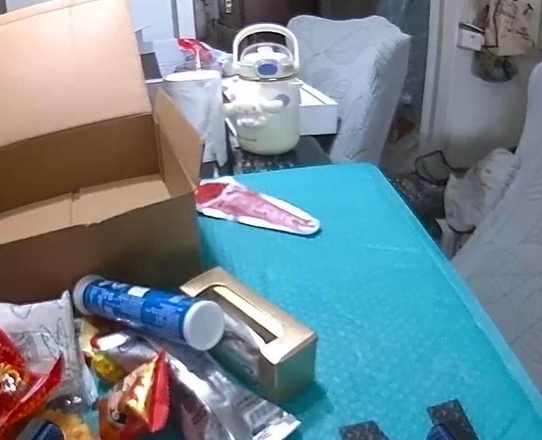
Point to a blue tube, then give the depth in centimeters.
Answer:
[149,306], 24.9 centimeters

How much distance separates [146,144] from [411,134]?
175.7 centimetres

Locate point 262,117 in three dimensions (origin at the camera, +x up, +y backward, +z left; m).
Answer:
(0.141, -0.589, 0.011)

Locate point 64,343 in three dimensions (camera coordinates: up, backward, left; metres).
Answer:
(-0.077, -0.254, 0.135)

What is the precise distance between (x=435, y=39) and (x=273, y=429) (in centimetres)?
197.0

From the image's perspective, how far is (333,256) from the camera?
39.8 cm

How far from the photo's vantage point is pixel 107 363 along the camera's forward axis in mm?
263

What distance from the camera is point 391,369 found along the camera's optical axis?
281mm

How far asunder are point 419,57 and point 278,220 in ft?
5.96

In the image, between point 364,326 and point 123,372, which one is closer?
point 123,372

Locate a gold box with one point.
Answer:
[262, 341]

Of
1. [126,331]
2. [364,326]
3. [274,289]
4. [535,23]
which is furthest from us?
[535,23]

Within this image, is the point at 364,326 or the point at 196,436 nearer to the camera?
the point at 196,436

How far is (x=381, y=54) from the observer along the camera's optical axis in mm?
611

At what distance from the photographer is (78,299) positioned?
0.31 metres

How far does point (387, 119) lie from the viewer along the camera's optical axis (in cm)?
68.5

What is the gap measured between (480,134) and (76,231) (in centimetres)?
211.8

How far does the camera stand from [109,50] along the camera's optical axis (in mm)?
524

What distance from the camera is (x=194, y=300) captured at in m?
0.23

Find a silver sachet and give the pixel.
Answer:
(234, 419)

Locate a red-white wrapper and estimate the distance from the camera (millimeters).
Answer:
[255, 210], 459 millimeters
